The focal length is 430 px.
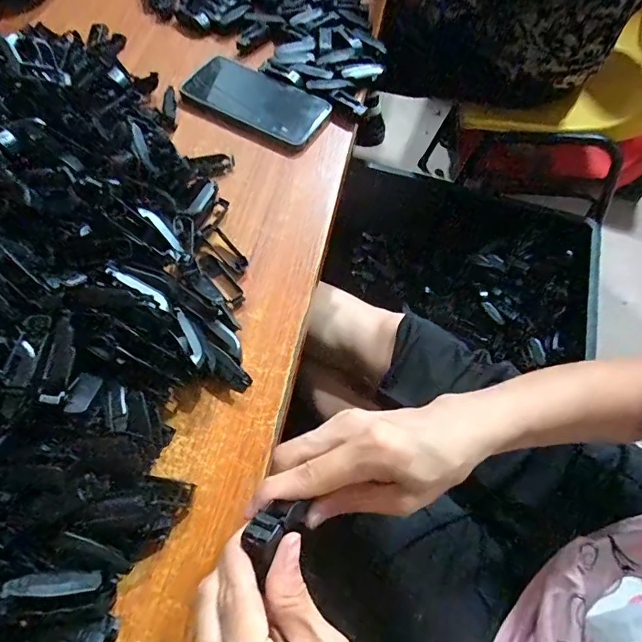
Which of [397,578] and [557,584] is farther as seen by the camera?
[397,578]

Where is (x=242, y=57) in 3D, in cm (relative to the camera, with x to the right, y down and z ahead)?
(-9.5, -31.8, 52.3)

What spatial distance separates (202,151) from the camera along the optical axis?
18.26 inches

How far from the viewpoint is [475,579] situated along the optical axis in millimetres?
430

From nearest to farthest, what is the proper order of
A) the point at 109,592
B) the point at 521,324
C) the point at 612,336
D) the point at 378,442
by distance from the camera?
the point at 378,442, the point at 109,592, the point at 521,324, the point at 612,336

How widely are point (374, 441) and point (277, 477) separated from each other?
0.181ft

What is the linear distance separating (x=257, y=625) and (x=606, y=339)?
4.362ft

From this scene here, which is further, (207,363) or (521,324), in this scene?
(521,324)

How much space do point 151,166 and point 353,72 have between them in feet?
0.849

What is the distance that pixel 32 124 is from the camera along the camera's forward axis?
39.7cm

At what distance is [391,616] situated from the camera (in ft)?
1.435

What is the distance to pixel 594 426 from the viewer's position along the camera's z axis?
0.301 meters

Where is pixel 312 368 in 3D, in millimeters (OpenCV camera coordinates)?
(-12, 63, 573)

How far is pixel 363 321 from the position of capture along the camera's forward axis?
52.4 cm

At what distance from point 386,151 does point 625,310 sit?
31.98 inches

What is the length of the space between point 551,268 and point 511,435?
2.091ft

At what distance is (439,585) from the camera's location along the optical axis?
1.434ft

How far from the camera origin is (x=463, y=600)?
42.9cm

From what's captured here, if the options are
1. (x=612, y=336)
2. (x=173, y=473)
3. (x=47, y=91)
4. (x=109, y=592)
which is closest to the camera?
(x=109, y=592)

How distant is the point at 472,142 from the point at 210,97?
799 millimetres

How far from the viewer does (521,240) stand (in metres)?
0.826

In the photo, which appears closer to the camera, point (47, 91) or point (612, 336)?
point (47, 91)

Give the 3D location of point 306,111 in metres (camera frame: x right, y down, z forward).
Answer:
(-0.015, -0.230, 0.473)
